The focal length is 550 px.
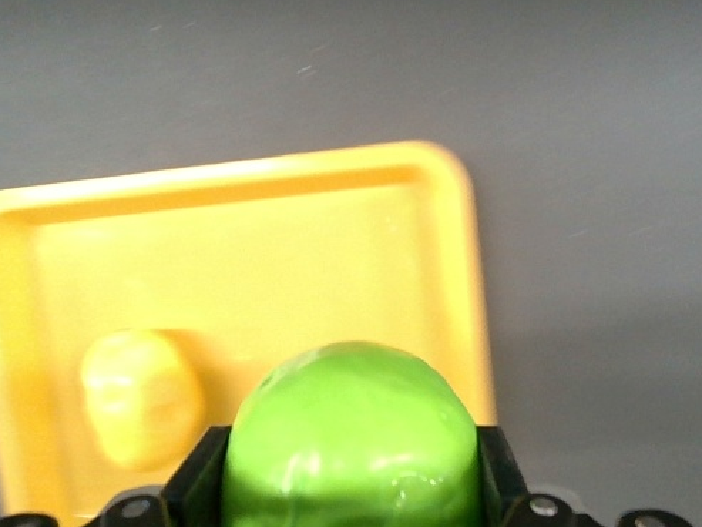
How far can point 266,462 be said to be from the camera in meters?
0.135

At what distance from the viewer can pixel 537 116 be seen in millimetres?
363

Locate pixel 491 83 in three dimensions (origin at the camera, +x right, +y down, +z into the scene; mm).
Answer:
(95, -121, 364)

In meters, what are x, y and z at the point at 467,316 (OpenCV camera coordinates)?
(0.075, 0.034, 0.352)

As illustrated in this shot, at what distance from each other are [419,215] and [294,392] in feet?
0.804

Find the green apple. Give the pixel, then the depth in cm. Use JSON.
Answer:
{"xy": [349, 475], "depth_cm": 12.9}

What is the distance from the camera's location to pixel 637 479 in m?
0.378

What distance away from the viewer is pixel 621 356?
14.66 inches

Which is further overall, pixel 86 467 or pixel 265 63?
pixel 86 467

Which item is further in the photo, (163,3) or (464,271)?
(163,3)

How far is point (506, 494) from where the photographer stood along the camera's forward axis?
11.8 cm

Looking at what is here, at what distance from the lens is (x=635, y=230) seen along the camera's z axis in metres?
0.364

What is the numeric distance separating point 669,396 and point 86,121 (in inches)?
17.65

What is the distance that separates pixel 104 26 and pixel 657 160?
386mm

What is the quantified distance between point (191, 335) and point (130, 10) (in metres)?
0.226

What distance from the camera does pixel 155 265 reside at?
39.0cm

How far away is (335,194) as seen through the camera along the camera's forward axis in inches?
14.85

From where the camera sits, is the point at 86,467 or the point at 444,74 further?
the point at 86,467
